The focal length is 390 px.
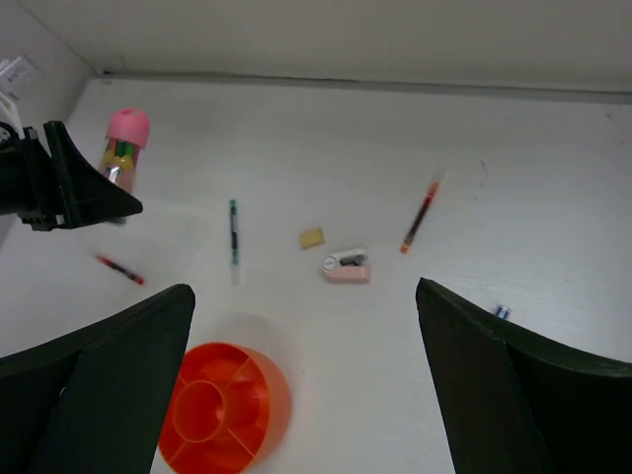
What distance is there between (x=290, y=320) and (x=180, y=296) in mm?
423

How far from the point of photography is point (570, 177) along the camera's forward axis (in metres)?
0.52

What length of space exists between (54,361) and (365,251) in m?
0.47

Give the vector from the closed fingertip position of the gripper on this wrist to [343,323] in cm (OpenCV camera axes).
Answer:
(3.9, 9.4, 37.9)

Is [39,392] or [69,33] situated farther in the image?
[69,33]

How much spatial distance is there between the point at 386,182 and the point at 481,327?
50.4cm

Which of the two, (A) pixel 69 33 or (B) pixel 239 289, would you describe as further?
(A) pixel 69 33

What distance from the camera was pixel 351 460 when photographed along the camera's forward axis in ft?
1.53

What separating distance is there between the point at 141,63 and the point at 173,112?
0.17m

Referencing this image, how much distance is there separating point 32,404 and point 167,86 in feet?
2.72

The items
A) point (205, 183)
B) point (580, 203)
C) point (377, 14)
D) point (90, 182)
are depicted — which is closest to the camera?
point (90, 182)

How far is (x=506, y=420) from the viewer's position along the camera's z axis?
7.9 centimetres

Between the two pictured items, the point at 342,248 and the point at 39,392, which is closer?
the point at 39,392

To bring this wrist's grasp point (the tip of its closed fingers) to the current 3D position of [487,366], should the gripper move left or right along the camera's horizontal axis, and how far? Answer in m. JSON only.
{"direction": "right", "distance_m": 0.044}

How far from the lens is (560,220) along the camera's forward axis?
0.50 meters

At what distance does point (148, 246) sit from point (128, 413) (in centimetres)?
60.7

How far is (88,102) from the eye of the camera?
2.718 feet

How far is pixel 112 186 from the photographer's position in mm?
397

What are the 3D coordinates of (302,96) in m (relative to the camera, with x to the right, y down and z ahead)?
(-0.027, -0.251, 0.682)

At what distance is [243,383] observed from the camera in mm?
458

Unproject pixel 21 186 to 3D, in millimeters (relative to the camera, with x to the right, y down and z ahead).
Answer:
(-265, -48, 344)

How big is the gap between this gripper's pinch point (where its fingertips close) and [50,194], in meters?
0.32

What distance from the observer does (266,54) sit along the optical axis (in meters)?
0.68

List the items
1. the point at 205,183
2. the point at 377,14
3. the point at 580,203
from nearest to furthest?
the point at 580,203, the point at 377,14, the point at 205,183

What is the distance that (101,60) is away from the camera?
0.85 meters

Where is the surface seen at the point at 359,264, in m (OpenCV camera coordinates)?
(0.057, 0.033, 0.532)

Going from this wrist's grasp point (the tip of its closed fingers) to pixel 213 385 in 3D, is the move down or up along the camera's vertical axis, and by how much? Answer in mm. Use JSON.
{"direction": "down", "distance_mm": 138}
